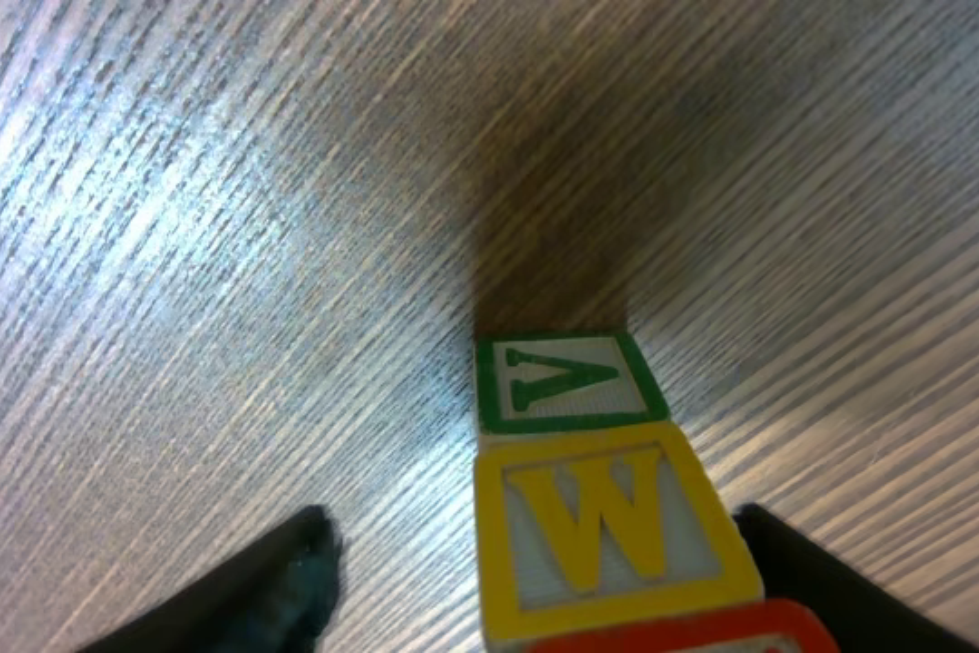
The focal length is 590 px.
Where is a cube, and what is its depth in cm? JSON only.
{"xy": [611, 546], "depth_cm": 6.8}
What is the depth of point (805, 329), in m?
0.119
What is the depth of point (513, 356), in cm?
10.5
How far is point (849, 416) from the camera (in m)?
0.132
